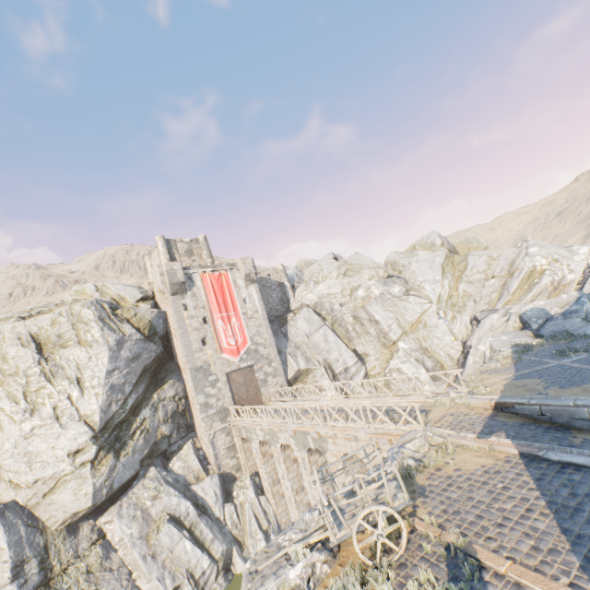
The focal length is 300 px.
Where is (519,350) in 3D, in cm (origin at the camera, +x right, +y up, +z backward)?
(1416, -352, -1861)

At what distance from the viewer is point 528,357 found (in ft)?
57.4

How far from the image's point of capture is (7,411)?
18.9 metres

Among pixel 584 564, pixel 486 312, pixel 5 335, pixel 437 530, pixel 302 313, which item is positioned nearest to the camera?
pixel 584 564

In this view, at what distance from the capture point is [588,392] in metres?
11.1

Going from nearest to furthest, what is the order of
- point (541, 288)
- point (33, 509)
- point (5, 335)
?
point (33, 509) < point (5, 335) < point (541, 288)

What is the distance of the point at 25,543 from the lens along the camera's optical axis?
16.5 m

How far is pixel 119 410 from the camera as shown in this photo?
20953 mm

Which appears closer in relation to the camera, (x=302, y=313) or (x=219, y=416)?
(x=219, y=416)

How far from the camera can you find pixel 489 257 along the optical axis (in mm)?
31969

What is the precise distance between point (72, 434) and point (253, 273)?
19.2 m

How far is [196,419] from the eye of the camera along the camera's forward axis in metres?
25.1

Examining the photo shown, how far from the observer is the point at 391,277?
36.8 m

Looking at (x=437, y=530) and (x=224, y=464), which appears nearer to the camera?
(x=437, y=530)

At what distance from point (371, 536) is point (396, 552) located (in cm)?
64

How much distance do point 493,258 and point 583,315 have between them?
12909 mm

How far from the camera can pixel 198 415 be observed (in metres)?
24.6

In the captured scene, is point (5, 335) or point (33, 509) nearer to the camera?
point (33, 509)

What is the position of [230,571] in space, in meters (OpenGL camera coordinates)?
(-4.26, -18.35, -19.61)

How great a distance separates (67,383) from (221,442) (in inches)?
477

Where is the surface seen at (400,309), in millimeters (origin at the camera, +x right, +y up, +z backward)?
(11461, -1552, -32031)

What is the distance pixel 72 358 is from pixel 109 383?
128 inches

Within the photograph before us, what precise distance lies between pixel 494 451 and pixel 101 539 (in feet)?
74.5
